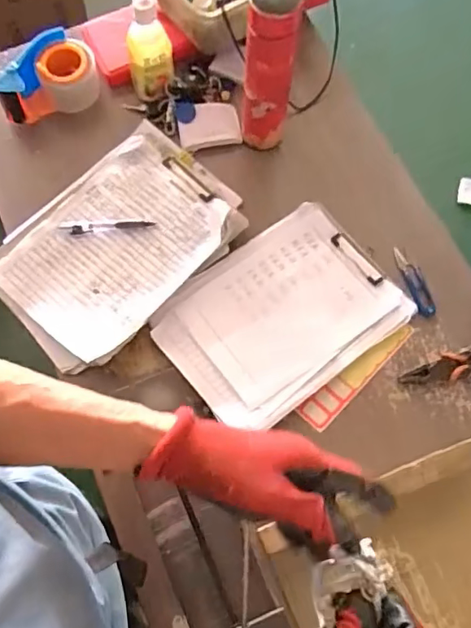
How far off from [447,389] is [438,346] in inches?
2.29

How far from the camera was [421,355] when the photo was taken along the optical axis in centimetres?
72.2

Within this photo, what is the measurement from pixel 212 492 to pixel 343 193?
0.77m

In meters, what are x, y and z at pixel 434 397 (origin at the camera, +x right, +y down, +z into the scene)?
(0.259, 0.114, 0.708)

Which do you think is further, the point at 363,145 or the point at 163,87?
the point at 363,145

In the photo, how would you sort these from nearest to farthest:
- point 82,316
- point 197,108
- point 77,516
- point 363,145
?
point 77,516 → point 82,316 → point 197,108 → point 363,145

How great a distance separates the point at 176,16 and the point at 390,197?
453 mm

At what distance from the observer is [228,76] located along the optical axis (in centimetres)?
89.8

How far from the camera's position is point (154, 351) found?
0.72 meters

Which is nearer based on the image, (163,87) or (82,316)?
(82,316)

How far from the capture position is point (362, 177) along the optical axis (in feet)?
3.23

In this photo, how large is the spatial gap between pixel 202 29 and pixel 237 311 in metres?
0.43

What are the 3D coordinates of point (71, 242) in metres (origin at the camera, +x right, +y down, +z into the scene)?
(-0.234, -0.097, 0.751)

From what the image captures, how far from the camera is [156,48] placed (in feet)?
2.59

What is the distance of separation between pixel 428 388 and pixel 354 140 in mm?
466

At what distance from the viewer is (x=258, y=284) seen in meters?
0.75

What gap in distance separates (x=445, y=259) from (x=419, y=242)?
53 mm

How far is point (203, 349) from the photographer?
2.351 ft

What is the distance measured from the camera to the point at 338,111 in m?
0.94

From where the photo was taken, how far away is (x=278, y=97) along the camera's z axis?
761 mm

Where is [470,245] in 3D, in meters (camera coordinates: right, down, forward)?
(0.625, -0.172, 1.506)

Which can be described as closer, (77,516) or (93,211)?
(77,516)

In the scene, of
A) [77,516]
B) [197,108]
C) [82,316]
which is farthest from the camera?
[197,108]
